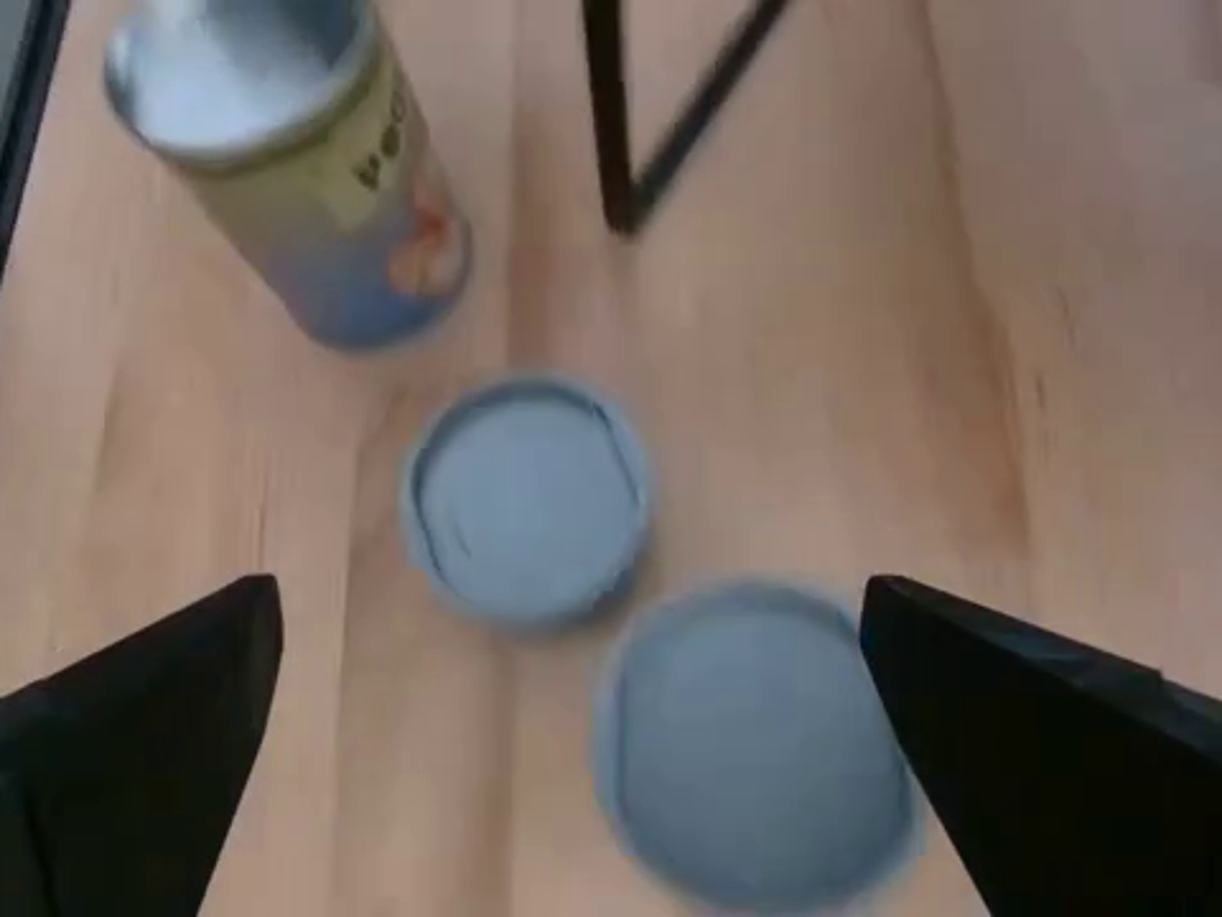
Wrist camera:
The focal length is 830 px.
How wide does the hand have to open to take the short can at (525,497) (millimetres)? That'd be about 62 mm.
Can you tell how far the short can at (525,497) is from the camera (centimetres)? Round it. 21 cm from the camera.
